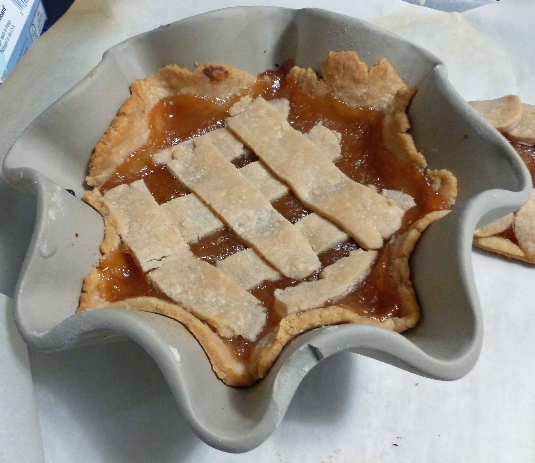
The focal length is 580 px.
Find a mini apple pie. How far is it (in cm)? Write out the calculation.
Location: (263, 204)
Opposite edges: (105, 228), (453, 177)
Size in pixels = √((453 − 105)² + (228 − 177)²) = 352 px
Physical size ≈ 13.1 cm
Depth = focal length × physical size ÷ size in pixels = 580 × 13.1 ÷ 352 = 21.6 cm
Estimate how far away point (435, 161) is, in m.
0.219
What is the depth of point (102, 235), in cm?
21.4
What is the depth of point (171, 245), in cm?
20.9
